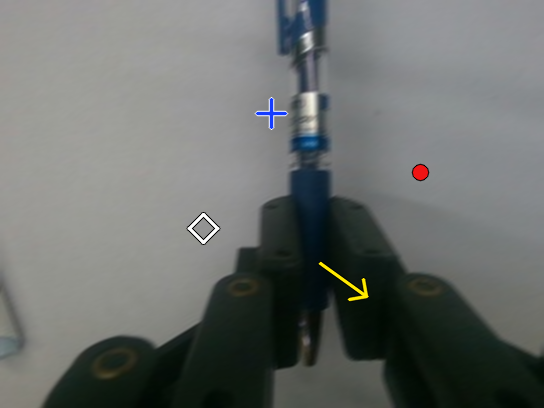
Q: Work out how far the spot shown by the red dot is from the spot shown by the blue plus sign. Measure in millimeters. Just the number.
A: 59
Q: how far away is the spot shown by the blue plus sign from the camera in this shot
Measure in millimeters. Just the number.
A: 144
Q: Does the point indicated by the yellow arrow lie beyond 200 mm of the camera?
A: No
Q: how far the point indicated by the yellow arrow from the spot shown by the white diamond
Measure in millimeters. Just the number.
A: 82
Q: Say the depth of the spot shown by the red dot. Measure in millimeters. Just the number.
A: 130
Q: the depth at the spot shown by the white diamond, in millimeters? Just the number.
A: 141
